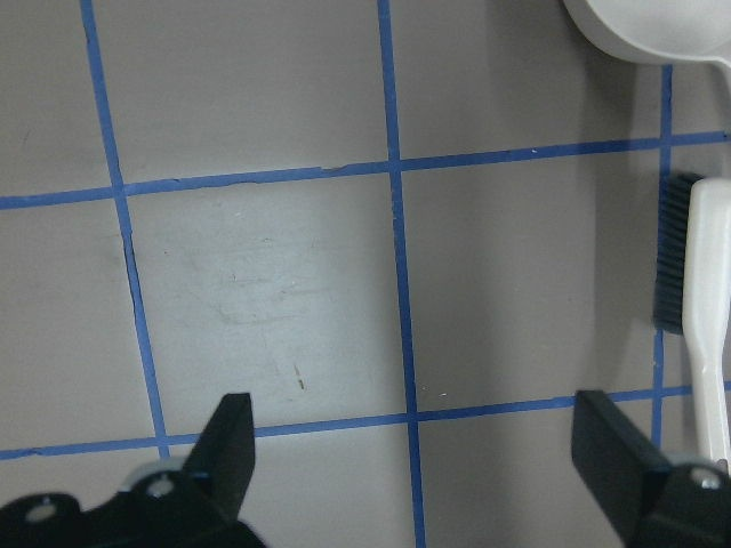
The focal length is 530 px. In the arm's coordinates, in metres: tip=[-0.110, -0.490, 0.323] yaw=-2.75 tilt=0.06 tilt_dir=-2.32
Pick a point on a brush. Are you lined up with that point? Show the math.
Brush: pixel (693, 246)
Where the gripper would land: (376, 250)
Gap right in the picture ≈ 0.260 m
Gap up in the picture ≈ 0.005 m
Picture right, in the arm's axes = (cos(yaw), sin(yaw)) = (cos(-2.75), sin(-2.75)) = (-0.924, -0.382)
Picture up, in the arm's axes = (-sin(yaw), cos(yaw)) = (0.382, -0.924)
Move = gap right × picture right + gap up × picture up = 0.260 × (-0.924, -0.382) + 0.005 × (0.382, -0.924) = (-0.238, -0.104) m
Goal = tip + move = (-0.110, -0.490) + (-0.238, -0.104) = (-0.348, -0.594) m
Length of the move = √((-0.238)² + (-0.104)²) = 0.260 m
Lined up (within 0.02 m)? 0.260 ≥ 0.02, so no
